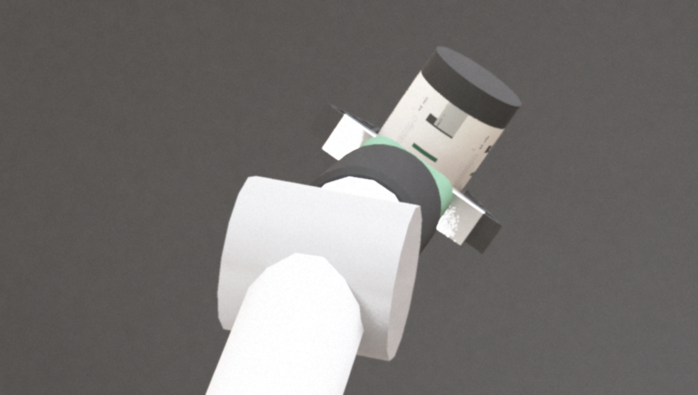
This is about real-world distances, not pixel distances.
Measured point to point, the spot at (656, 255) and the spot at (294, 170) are 1.4 feet apart.
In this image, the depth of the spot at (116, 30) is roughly 7.6 feet.
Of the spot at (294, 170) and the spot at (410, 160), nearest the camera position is the spot at (410, 160).
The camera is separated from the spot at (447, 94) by 3.3 feet.
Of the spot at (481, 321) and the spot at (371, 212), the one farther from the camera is the spot at (481, 321).
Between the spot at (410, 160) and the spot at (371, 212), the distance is 0.4 feet.
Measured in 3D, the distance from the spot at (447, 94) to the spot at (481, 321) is 3.5 feet.
